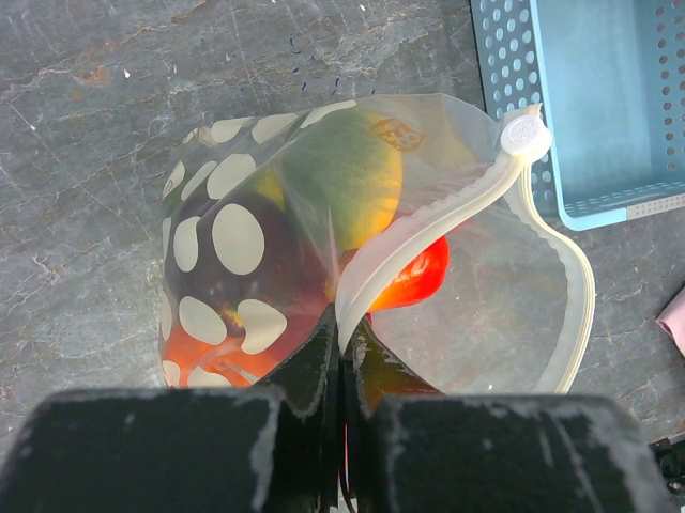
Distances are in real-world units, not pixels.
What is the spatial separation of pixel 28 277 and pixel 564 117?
0.471 m

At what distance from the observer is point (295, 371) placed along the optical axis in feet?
0.289

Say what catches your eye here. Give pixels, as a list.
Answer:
- green-yellow fruit (348, 176)

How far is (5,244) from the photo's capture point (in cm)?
28.4

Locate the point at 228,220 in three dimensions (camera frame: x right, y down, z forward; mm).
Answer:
(-57, -17, 198)

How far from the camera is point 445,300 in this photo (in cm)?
38.0

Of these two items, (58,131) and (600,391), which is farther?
(600,391)

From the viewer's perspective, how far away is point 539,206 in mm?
333

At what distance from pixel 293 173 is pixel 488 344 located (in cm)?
28.4

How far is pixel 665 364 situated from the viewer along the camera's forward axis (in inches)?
18.24

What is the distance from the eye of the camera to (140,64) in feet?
0.978

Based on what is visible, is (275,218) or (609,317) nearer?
(275,218)

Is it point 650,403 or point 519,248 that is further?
point 650,403

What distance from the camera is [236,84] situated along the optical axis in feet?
1.040

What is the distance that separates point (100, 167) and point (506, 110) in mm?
318

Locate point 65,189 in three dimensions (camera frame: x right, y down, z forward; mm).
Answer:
(-200, -47, 291)

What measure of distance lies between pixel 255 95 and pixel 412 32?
5.75 inches

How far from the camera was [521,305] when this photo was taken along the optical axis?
15.90 inches
